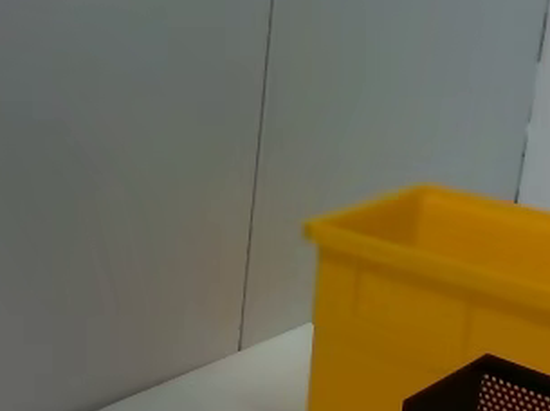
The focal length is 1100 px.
the yellow bin near 493,300 camera distance: 0.55 m
the surface at 431,49 vs the surface at 291,374 farther: the surface at 431,49
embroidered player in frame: no
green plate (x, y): not visible
the surface at 451,404 compared to the surface at 42,71, nearer: the surface at 451,404
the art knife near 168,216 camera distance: not visible
